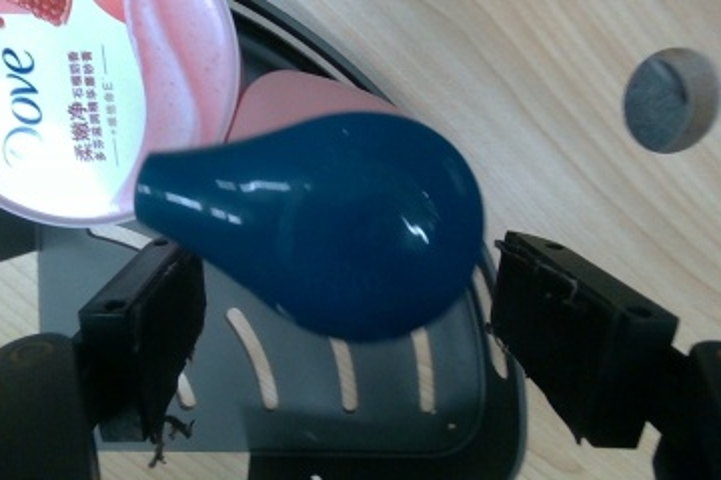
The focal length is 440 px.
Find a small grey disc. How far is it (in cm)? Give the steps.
Position in the image: (669, 87)
Endpoints: (670, 49), (670, 153)
Span in the image = 153 - 49 = 104 px
Real span ≈ 5.0 cm
Distance from the camera = focal length × real span / span in the image = 440 × 5.0 / 104 = 21.2 cm
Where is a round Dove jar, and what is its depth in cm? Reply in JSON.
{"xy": [73, 99], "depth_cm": 12.7}
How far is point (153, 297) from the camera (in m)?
0.072
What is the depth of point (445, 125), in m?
0.206
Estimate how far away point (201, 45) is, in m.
0.127
